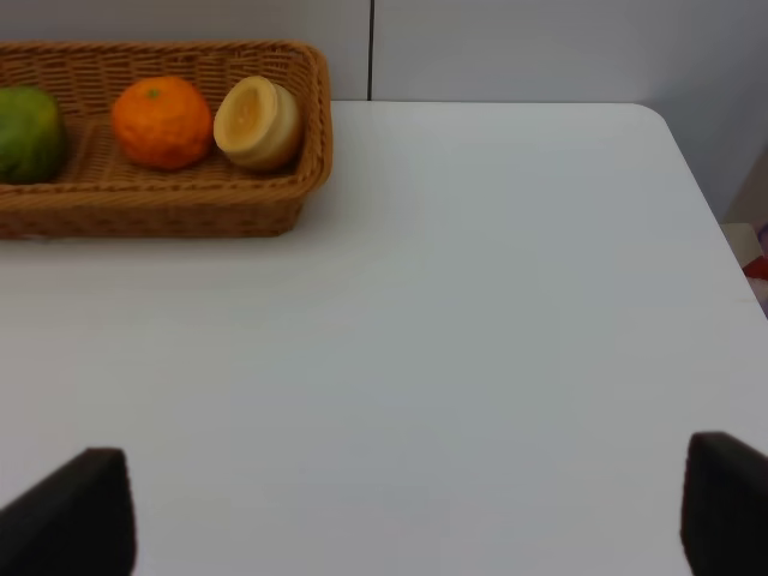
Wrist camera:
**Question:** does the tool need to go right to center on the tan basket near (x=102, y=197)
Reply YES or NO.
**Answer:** NO.

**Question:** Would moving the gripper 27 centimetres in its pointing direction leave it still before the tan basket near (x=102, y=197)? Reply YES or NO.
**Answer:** YES.

